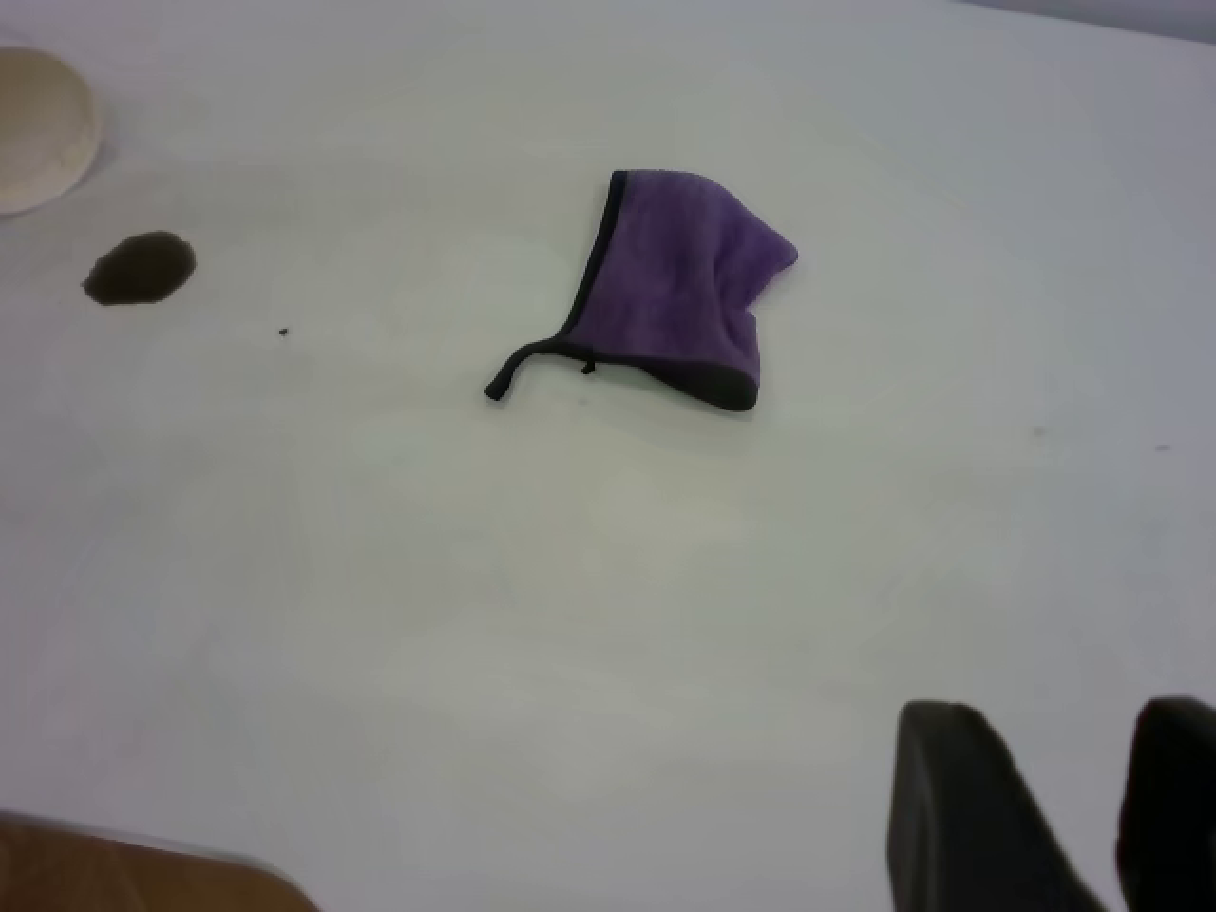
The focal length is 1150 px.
| estimated width of the stain | 5.1 cm |
| sensor-to-stain distance | 58.1 cm |
| the rag distance from viewpoint | 57.1 cm |
